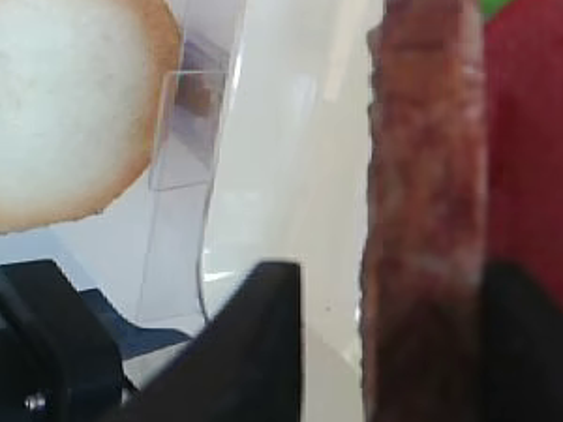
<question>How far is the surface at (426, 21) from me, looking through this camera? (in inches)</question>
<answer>4.4 inches</answer>
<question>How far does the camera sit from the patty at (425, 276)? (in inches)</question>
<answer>4.2 inches</answer>
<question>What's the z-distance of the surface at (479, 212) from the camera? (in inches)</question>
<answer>4.1 inches</answer>
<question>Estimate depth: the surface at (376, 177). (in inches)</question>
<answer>4.3 inches</answer>
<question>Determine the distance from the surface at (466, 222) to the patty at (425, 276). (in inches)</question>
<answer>0.3 inches</answer>
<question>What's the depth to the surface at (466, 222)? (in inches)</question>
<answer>4.1 inches</answer>
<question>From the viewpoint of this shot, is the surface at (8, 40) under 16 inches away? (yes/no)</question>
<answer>yes</answer>
